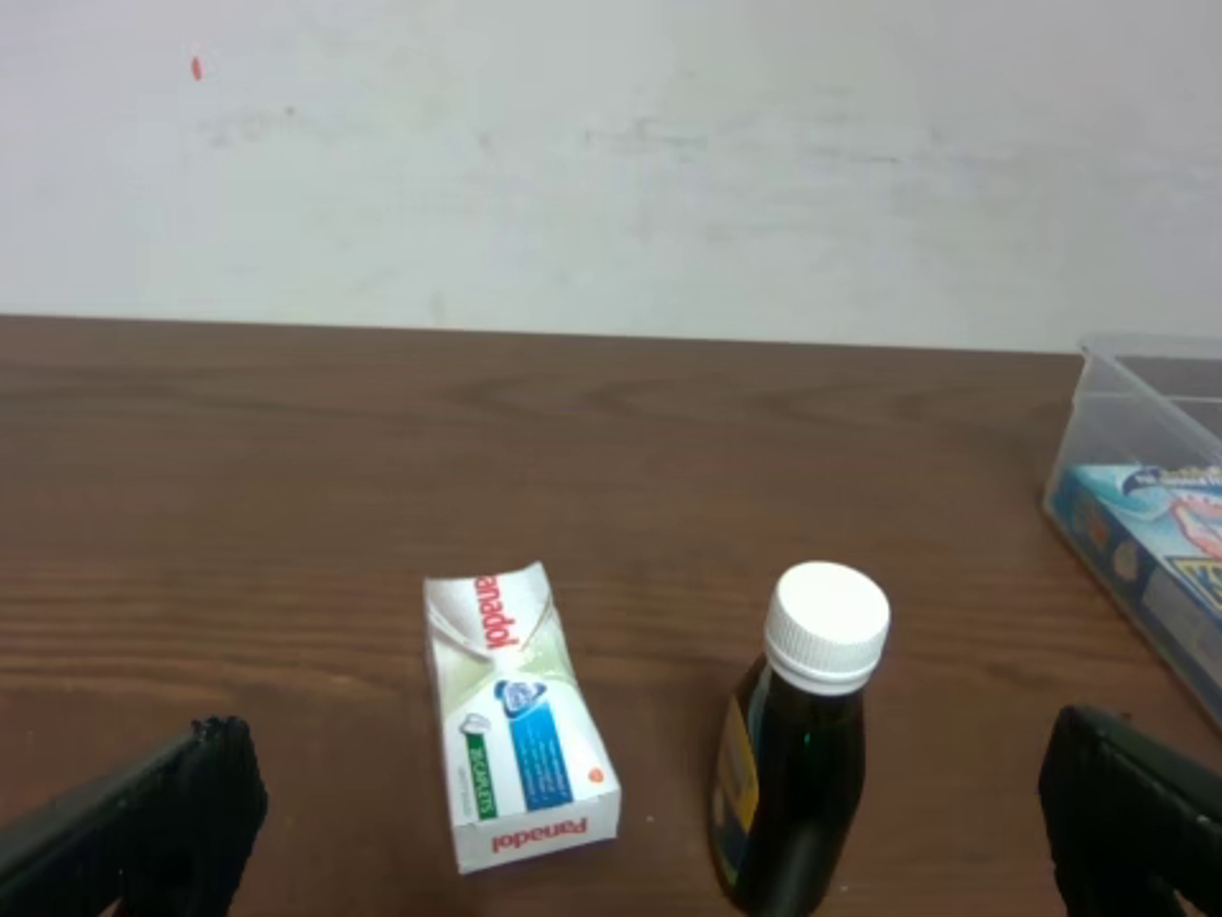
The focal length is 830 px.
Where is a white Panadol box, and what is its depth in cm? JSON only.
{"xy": [533, 790], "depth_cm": 24.7}
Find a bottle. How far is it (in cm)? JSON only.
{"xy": [787, 780], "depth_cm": 22.0}
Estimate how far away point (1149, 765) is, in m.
0.077
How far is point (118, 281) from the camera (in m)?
0.570
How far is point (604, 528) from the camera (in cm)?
41.6
